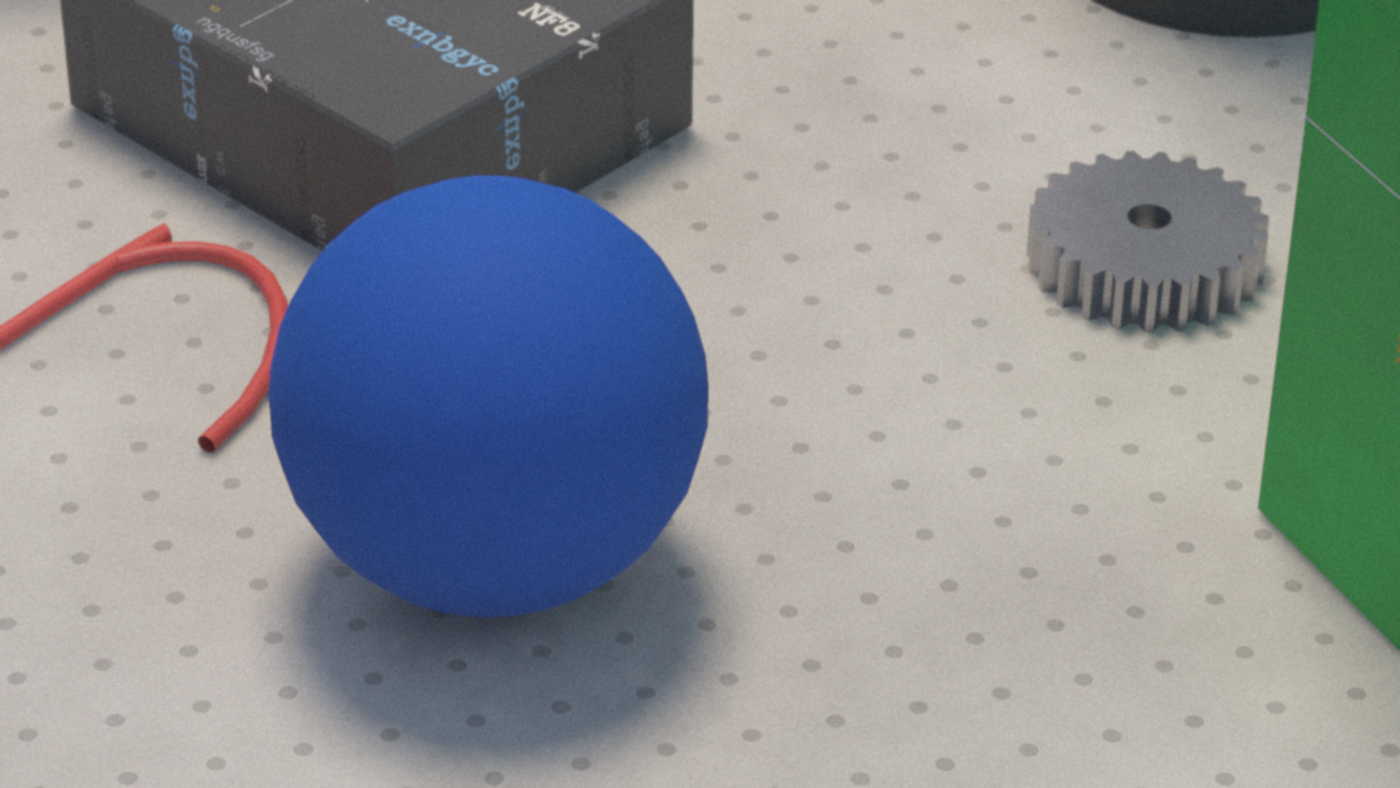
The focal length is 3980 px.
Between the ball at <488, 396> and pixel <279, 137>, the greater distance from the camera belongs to pixel <279, 137>.
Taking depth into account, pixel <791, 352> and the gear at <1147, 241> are 0.06 m apart.
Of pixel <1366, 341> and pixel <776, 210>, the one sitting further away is pixel <776, 210>.
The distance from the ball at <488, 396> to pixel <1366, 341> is 0.13 m.
